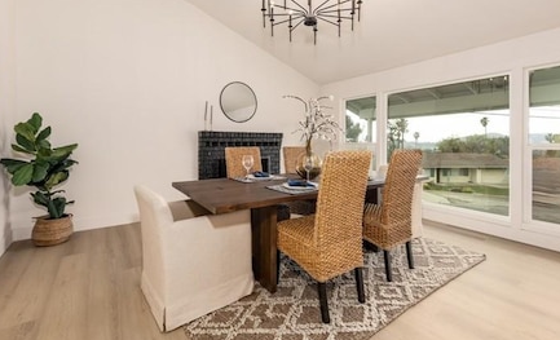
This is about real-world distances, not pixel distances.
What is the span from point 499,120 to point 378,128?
164 cm

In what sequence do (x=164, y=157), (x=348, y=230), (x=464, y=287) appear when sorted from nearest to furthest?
(x=348, y=230), (x=464, y=287), (x=164, y=157)

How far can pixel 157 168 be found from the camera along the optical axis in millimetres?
3833

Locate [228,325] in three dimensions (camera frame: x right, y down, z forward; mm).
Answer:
(-310, 902, 1751)

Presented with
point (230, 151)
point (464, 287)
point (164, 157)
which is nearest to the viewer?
point (464, 287)

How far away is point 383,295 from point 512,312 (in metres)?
0.80

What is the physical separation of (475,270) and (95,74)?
452 centimetres

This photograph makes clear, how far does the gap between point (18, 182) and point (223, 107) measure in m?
2.55

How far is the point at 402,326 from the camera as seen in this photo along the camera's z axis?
1792mm

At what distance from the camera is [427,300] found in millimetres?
2059

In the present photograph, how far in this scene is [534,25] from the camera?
2.67 meters

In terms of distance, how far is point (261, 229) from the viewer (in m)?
2.11

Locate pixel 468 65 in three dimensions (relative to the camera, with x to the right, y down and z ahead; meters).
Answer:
(2.31, -1.31, 3.31)

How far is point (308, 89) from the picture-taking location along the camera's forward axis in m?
5.22

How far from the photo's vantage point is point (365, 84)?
15.1 feet

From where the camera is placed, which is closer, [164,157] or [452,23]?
[452,23]

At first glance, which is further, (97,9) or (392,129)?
(392,129)

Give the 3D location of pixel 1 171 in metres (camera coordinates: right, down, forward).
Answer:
(-2.73, -0.01, 2.70)

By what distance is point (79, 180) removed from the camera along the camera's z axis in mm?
3364

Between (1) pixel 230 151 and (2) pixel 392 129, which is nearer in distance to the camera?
(1) pixel 230 151

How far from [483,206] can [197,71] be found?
425cm

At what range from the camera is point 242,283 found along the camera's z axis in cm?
201

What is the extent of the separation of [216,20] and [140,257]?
3455mm
